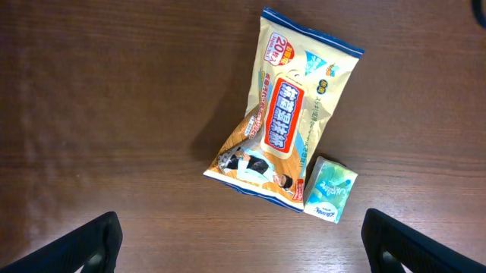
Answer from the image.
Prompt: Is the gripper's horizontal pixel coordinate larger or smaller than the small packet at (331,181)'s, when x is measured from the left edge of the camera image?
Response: smaller

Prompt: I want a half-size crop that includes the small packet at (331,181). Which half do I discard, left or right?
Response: left

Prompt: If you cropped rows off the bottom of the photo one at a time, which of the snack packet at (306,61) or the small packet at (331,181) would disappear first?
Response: the small packet

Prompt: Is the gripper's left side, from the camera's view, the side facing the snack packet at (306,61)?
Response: no

